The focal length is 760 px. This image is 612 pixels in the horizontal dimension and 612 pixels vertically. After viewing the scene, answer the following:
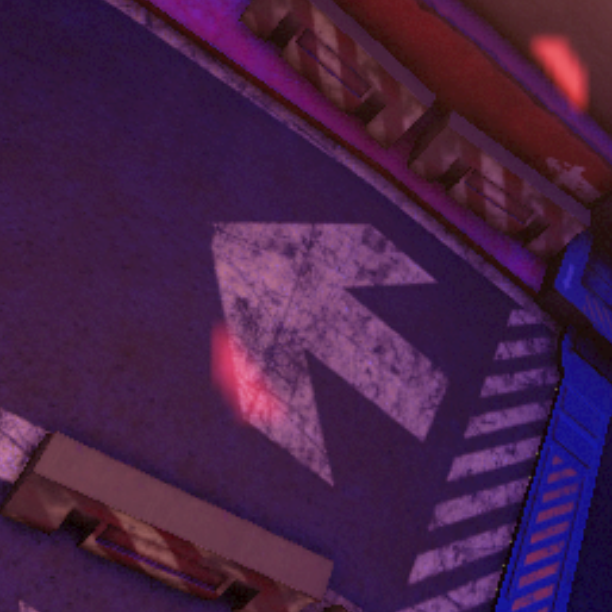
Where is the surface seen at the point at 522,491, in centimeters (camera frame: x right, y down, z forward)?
(258, 213, 900)

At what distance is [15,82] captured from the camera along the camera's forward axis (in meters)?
7.90

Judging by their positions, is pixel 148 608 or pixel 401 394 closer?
pixel 148 608

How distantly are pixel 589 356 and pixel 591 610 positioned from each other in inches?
123

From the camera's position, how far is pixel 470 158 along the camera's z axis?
9547 millimetres

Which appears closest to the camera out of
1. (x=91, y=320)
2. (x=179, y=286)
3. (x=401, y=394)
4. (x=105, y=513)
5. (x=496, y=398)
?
(x=105, y=513)

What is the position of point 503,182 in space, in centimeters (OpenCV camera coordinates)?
(264, -166, 969)

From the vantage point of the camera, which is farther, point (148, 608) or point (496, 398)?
point (496, 398)

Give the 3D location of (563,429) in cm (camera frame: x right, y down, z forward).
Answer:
(329, 154, 955)

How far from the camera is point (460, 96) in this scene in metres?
10.3

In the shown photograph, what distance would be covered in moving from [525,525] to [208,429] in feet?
12.5

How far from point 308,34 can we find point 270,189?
2.07 m

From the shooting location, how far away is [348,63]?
9.22 meters

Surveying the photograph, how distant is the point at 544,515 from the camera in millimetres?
8910

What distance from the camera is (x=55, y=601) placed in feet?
21.5

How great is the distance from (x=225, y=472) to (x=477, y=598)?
303cm

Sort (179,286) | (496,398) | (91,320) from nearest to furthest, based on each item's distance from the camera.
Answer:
(91,320)
(179,286)
(496,398)

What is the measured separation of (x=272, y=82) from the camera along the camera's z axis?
9307 millimetres

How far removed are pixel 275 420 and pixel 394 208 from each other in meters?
3.28

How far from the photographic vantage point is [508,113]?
10.1 metres

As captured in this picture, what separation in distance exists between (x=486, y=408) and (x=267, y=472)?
117 inches

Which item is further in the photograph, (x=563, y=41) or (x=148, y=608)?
(x=563, y=41)

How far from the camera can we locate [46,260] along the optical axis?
7.42 m
